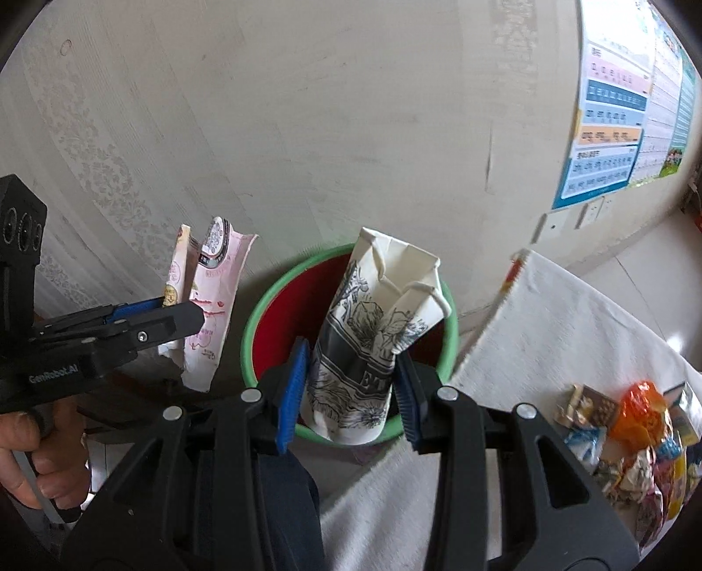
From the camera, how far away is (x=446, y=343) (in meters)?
0.240

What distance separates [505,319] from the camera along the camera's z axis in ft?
0.901

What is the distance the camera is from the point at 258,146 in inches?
9.84

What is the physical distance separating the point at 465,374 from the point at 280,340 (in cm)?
25.0

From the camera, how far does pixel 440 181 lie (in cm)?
33.5

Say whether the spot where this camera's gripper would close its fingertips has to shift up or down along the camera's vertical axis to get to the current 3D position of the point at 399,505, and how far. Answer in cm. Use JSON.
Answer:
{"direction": "down", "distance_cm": 18.1}

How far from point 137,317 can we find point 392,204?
31.9 centimetres

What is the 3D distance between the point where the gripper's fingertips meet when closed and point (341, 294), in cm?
3.4

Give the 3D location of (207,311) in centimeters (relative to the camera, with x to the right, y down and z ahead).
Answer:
(-8.2, 2.0, 14.0)

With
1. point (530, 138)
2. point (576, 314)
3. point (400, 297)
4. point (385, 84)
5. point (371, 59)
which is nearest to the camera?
point (400, 297)

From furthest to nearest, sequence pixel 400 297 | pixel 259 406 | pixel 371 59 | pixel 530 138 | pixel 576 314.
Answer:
pixel 530 138
pixel 576 314
pixel 371 59
pixel 400 297
pixel 259 406

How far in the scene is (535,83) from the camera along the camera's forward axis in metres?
0.225

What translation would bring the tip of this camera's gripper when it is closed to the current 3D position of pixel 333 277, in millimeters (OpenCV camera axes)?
(-23, -34, 256)

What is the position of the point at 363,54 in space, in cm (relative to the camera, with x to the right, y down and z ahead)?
(1.3, -21.3, 19.5)

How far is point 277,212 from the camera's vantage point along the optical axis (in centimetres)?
32.0

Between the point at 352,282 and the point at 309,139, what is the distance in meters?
0.212

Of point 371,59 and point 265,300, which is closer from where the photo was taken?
point 371,59

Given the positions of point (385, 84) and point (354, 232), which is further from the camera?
point (354, 232)

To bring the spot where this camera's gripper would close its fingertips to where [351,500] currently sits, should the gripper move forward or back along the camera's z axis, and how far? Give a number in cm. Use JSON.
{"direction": "forward", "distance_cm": 6.5}

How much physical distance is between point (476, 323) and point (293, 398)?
2.282 ft

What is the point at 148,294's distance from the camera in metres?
0.363

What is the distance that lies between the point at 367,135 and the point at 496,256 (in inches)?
15.20

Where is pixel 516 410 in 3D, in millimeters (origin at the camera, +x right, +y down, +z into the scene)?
(51, 41, 63)

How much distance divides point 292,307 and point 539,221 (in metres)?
0.504

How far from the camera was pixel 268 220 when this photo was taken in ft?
1.068

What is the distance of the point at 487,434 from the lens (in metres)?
0.062

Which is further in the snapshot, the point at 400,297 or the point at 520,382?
the point at 520,382
